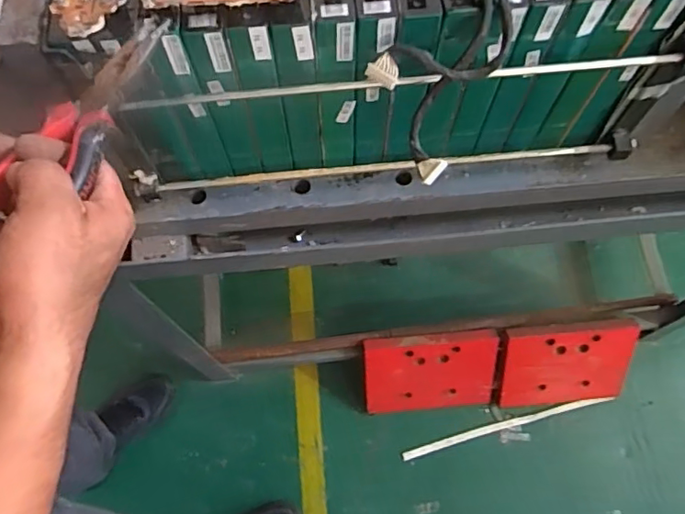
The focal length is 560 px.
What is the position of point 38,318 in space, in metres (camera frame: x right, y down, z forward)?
(-0.150, 0.030, 0.275)

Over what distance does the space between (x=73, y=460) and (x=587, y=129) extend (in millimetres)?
969

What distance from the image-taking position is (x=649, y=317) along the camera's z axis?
1148 millimetres

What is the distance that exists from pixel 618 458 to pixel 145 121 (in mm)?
1094

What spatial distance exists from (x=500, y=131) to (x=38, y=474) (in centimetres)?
48.8

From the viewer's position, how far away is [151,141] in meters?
0.569

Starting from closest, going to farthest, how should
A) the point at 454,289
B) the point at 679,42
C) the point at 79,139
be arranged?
the point at 79,139, the point at 679,42, the point at 454,289

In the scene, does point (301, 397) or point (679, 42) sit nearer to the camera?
point (679, 42)

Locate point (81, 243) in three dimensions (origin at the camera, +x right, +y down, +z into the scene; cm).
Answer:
(-13.6, -0.7, 29.0)

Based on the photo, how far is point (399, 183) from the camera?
59.2 centimetres

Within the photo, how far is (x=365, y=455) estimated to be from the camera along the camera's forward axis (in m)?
1.195

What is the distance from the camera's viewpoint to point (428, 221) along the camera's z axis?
65.5 centimetres

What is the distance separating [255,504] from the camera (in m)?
1.127

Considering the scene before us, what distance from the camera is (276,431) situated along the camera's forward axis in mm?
1223

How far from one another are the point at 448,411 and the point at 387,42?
3.154ft

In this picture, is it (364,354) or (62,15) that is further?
(364,354)

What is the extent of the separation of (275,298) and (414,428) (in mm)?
440

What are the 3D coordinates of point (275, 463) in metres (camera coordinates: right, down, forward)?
(-0.143, 0.439, 1.184)

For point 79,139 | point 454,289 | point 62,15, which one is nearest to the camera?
point 79,139

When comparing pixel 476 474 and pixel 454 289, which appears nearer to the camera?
pixel 476 474

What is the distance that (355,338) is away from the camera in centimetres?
113.5

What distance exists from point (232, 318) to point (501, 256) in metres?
0.673

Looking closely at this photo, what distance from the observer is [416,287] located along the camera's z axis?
1351 millimetres
